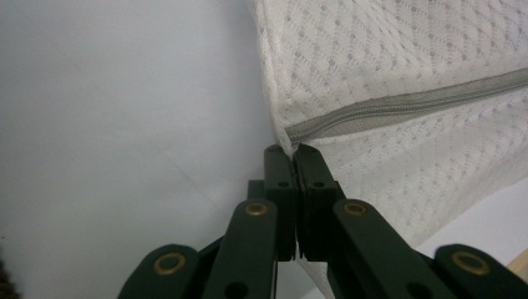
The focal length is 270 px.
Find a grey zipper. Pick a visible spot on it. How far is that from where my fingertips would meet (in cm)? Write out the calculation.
Where the fingertips would meet: at (287, 167), depth ≈ 11.4 cm
Grey zipper: at (379, 112), depth ≈ 13.6 cm
Ahead = object depth - fingertip depth = 13.6 - 11.4 = 2.2 cm
Right of the fingertips ≈ 4.8 cm
Down from the fingertips ≈ -2.6 cm
Straight-line distance = √(ahead² + right² + down²) = √(2.2² + 4.8² + (-2.6)²) = 5.9 cm
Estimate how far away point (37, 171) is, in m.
0.10
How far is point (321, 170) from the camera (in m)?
0.08
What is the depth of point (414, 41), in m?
0.16
